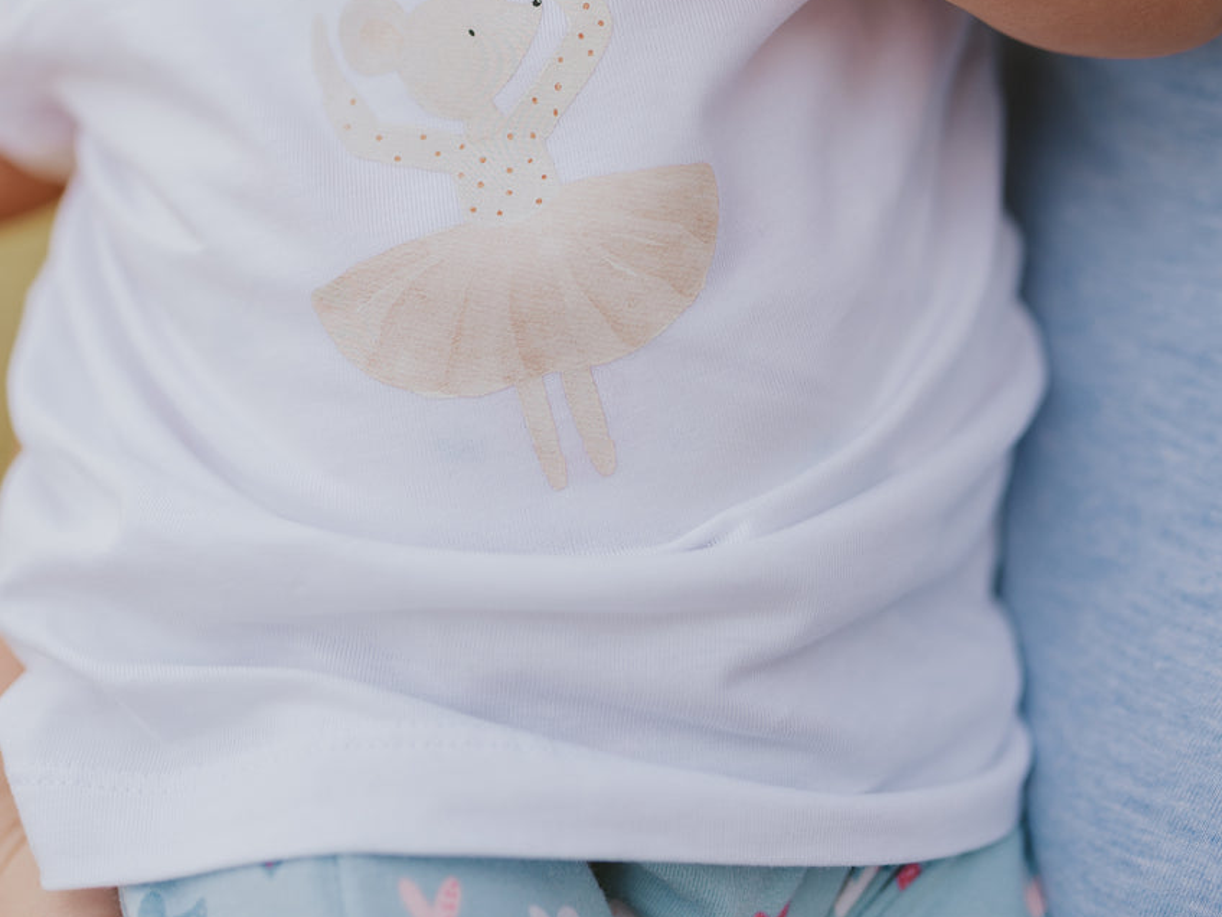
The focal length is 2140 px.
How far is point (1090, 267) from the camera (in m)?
0.520
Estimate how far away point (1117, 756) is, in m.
0.477
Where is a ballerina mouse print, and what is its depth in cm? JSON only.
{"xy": [507, 202], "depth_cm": 46.9}
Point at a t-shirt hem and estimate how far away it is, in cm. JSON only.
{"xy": [486, 815], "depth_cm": 43.7}
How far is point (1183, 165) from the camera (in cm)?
49.5
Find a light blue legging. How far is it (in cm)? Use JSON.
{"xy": [594, 911], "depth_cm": 45.3}
